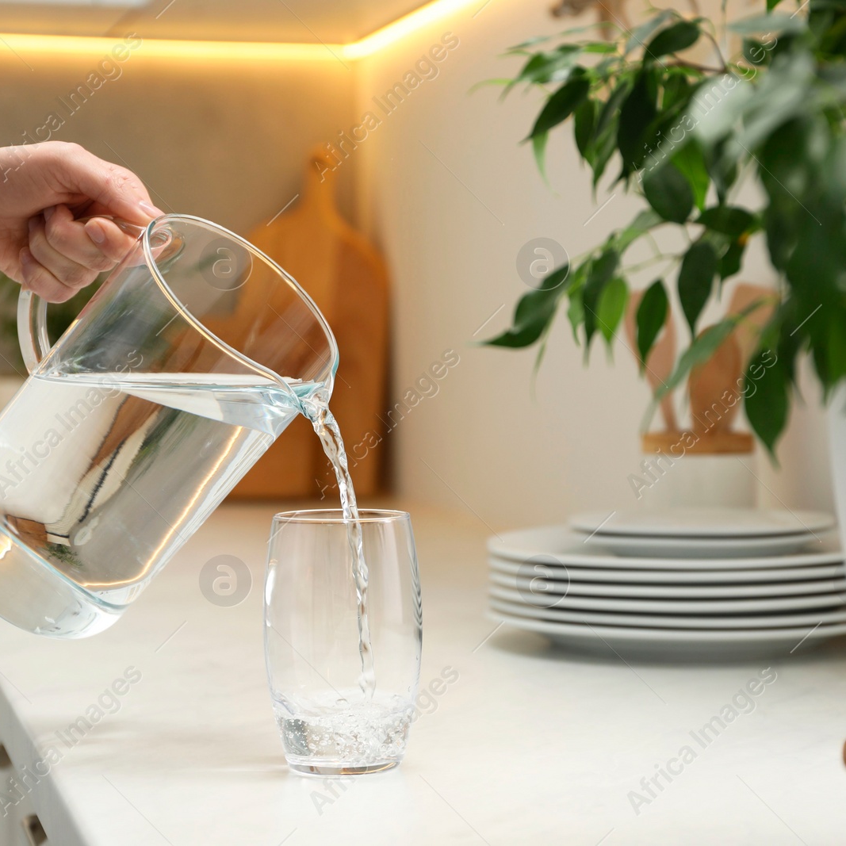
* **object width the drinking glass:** 8 cm
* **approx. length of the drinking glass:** 14 cm
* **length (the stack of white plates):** 23 cm
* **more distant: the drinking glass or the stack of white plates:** The stack of white plates
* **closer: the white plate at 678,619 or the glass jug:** The glass jug
